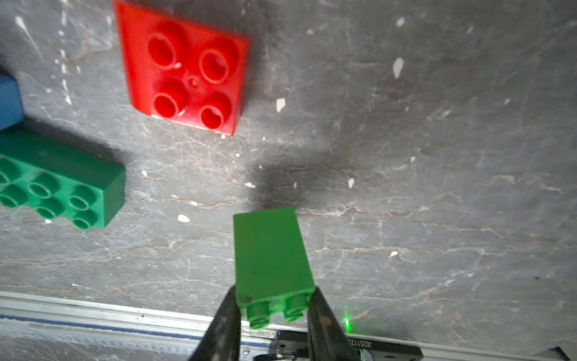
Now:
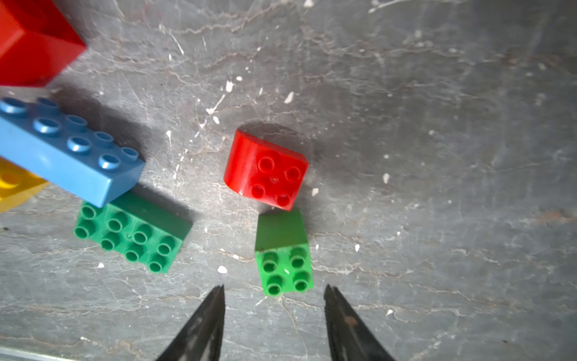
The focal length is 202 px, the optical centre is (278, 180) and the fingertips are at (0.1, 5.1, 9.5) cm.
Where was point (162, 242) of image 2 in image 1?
[73, 195]
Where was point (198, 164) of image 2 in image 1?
[91, 75]
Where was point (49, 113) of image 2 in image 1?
out of view
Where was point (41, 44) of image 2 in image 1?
out of view
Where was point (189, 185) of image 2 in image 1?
[95, 112]
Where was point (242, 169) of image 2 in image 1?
[143, 71]
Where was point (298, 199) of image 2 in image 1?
[255, 118]
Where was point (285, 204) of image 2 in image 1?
[217, 124]
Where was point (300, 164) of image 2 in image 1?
[222, 45]
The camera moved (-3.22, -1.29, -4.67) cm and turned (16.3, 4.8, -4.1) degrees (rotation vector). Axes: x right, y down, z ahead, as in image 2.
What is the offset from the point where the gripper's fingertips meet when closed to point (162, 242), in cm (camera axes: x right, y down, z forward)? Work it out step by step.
Match in image 1: (73, 195)
Lens distortion: small
Corrected for the turn = (73, 195) rotated by (-16.3, -4.8, 4.1) degrees = (19, 242)
Parallax in x = 19 - 162 = -143 px
Pixels from centre = 19 - 278 = -259 px
Depth = (focal length × move right - pixels from centre × move ahead) / parallax = (202 × (-3.22) - (-259) × (-4.67)) / (-143) = (-650.44 - 1209.53) / (-143) = -1859.97 / (-143) = 13.0 cm
Right of the camera ≈ -7.4 cm
Down from the camera ≈ 3.7 cm
Offset = (right, down, depth) - fingertips = (-7.4, 3.7, 13.0) - (0.1, 5.1, 9.5) = (-7.5, -1.4, 3.5) cm
Between the fingers? no
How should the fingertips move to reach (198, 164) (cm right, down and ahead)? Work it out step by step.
Match in image 1: (91, 75)
Lens distortion: small
Corrected for the turn = (91, 75) rotated by (-16.3, -4.8, 4.1) degrees = (87, 122)
Parallax in x = 87 - 198 = -111 px
Pixels from centre = 87 - 278 = -191 px
Depth = (focal length × move right - pixels from centre × move ahead) / parallax = (202 × (-3.22) - (-191) × (-4.67)) / (-111) = (-650.44 - 891.97) / (-111) = -1542.41 / (-111) = 13.9 cm
Right of the camera = (x - centre x) × depth / focal length = (198 - 278) × 13.9 / 202 = -5.5 cm
Down from the camera = (y - centre y) × depth / focal length = (164 - 180) × 13.9 / 202 = -1.1 cm
Offset = (right, down, depth) - fingertips = (-5.5, -1.1, 13.9) - (0.1, 5.1, 9.5) = (-5.6, -6.2, 4.4) cm
Between the fingers? no
